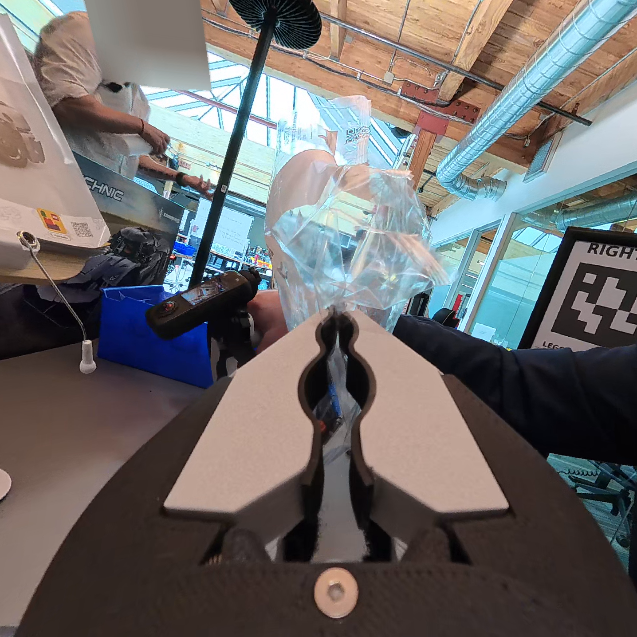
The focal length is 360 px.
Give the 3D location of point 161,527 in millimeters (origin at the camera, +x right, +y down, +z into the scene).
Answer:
(-26, 36, 60)

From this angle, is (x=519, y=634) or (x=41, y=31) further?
(x=41, y=31)

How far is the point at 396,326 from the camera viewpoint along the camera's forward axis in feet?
1.429

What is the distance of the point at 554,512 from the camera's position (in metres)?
0.058

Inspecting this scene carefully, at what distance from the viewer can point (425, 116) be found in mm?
4048

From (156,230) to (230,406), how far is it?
2.258 ft

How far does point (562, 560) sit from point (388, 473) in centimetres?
3.0

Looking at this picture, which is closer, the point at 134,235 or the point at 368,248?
the point at 368,248

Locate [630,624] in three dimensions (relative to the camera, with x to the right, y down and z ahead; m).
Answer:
(0.043, 0.042, 0.043)

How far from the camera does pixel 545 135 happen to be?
3.839 m

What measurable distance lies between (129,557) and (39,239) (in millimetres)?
264

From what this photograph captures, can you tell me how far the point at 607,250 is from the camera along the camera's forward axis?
0.679m

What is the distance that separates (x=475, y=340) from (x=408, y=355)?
38.1cm

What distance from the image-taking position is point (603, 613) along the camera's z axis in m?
0.045

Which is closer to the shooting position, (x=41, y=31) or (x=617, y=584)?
(x=617, y=584)

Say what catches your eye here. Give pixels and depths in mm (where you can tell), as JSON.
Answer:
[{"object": "pole", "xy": [235, 139], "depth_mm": 1600}, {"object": "clear plastic bag", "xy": [351, 237]}, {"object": "blue bin", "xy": [143, 333]}]

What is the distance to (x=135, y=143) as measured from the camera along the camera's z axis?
1.437m

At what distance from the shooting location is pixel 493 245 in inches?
168.53
